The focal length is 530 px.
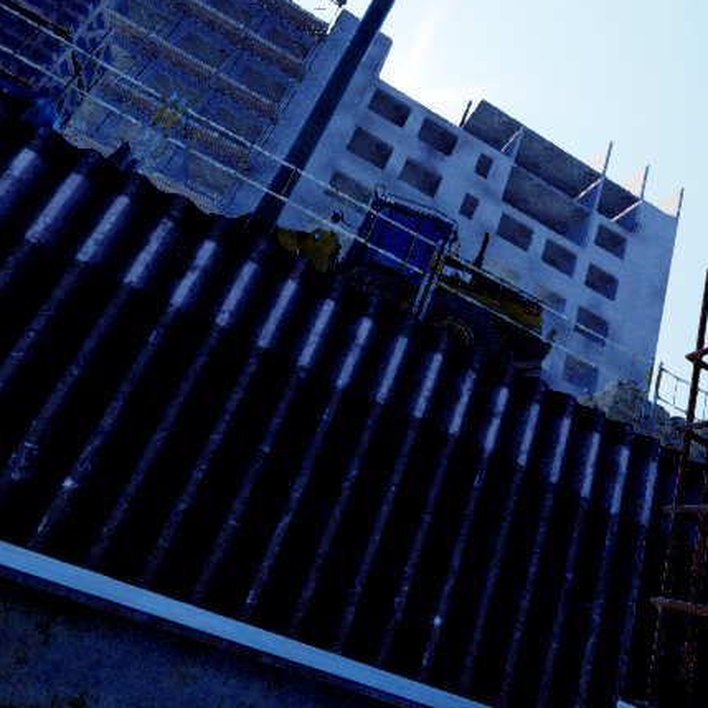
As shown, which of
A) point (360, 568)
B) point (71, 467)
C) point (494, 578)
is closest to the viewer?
point (71, 467)

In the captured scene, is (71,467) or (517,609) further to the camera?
(517,609)

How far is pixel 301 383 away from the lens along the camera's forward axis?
6.03 metres

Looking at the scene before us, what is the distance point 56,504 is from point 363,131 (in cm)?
3624

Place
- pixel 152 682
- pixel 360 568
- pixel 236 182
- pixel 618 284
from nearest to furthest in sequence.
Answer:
pixel 152 682 → pixel 360 568 → pixel 236 182 → pixel 618 284

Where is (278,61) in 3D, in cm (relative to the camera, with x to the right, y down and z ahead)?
(-478, -1908, 3547)

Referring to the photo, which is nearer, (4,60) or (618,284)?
(4,60)

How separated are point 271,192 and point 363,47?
346 cm

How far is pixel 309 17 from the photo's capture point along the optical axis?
3627 centimetres

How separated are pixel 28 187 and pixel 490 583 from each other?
6.66 m

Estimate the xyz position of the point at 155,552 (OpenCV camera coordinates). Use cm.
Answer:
(-186, 189, 516)

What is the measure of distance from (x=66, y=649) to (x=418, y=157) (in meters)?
39.4

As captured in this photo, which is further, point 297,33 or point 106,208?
point 297,33

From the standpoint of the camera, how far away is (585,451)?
685cm

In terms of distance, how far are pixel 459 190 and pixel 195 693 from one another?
39381 millimetres

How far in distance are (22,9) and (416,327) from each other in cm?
661

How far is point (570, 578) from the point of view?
6.24 metres

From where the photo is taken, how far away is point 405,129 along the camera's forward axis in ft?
124

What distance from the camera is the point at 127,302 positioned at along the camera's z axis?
5771 mm

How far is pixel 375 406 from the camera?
20.2 ft

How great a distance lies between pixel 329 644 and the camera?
536 centimetres

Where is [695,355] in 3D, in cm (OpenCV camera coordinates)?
(171, 1, 251)

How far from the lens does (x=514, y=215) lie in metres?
38.6
